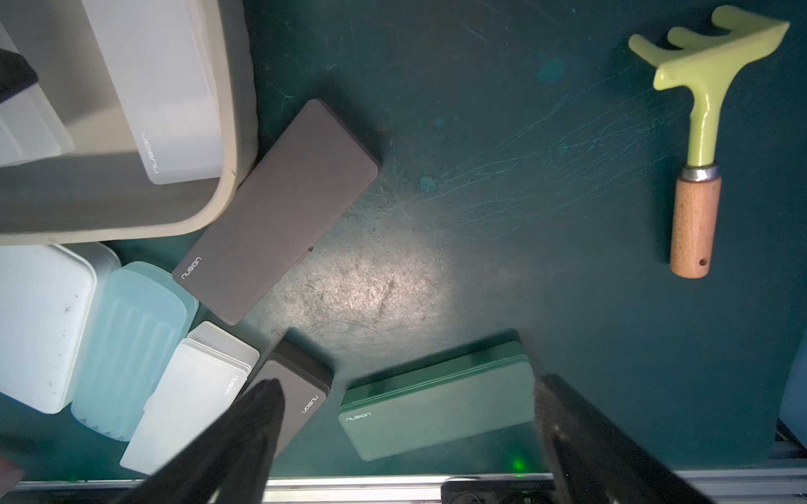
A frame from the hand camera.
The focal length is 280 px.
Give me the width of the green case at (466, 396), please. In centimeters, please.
7.9 cm
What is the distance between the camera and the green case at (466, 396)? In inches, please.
10.8 in
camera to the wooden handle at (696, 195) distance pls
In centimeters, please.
20.6 cm
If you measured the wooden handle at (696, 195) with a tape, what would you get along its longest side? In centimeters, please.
7.7 cm
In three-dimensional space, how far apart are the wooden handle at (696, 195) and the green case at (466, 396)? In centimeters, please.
24.0 cm
